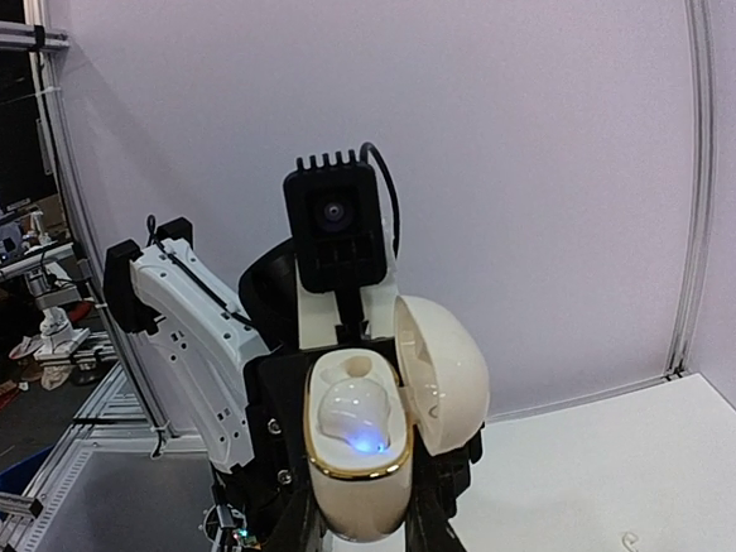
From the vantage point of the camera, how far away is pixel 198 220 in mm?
599

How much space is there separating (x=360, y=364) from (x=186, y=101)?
1.872 ft

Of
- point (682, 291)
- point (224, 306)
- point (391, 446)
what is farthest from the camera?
point (682, 291)

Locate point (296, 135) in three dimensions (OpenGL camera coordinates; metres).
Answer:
(-0.097, 0.191, -0.562)

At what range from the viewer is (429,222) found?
61.5 cm

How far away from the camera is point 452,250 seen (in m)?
0.631

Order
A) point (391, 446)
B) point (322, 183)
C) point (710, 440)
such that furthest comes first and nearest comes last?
1. point (710, 440)
2. point (322, 183)
3. point (391, 446)

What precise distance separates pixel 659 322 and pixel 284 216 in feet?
2.321

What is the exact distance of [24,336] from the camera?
116.58 inches

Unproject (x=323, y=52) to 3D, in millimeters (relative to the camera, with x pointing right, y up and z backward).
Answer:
(-57, 298, -519)

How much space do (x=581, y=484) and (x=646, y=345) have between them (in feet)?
1.154

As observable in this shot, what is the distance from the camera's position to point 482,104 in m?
0.552

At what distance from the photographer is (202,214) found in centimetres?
59.5

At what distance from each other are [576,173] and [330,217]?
556 millimetres

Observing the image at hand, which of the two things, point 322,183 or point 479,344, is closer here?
point 322,183

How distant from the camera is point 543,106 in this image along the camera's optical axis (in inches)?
21.82

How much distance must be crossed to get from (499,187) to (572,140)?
13.9 centimetres

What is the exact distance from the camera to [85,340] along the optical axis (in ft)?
3.740

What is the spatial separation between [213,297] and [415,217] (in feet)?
1.119

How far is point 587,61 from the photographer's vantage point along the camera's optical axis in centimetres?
52.7

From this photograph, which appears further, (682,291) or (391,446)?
(682,291)

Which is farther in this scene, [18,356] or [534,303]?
[18,356]

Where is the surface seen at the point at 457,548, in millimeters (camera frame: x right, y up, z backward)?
(16, -48, -65)
